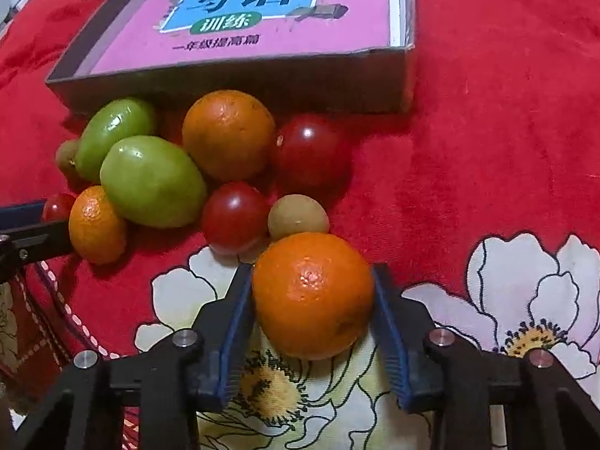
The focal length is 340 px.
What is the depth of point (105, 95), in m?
0.168
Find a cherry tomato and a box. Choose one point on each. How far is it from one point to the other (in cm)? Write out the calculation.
Cherry tomato: pixel (236, 211), depth: about 13.1 cm
Box: pixel (283, 0), depth: about 20.4 cm
Difference in the image plane: about 13.5 cm
Depth difference = 20.4 - 13.1 = 7.3 cm
Straight-line distance = sqrt(difference in the image plane^2 + depth difference^2) = sqrt(13.5^2 + 7.3^2) = 15.3 cm
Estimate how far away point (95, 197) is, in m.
0.137
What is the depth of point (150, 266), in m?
0.142
